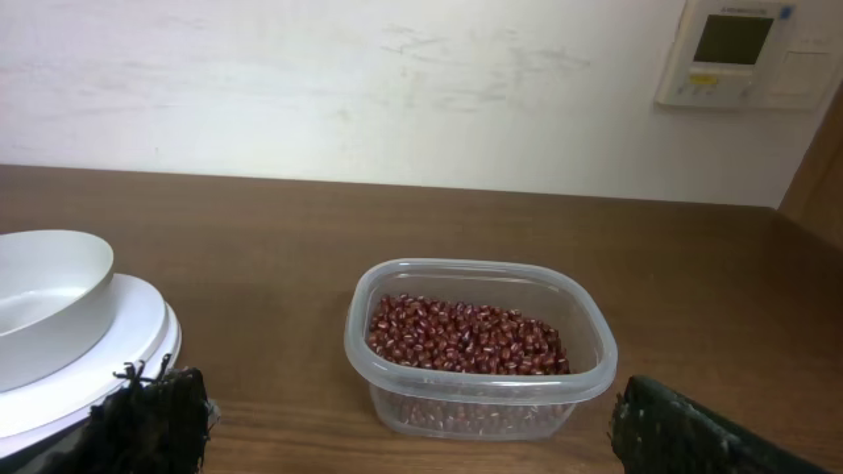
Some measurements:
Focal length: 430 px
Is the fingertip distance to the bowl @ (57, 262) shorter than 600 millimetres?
yes

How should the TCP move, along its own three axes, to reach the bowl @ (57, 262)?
256 millimetres to the left, 70 millimetres down and 191 millimetres forward

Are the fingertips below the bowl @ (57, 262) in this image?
yes

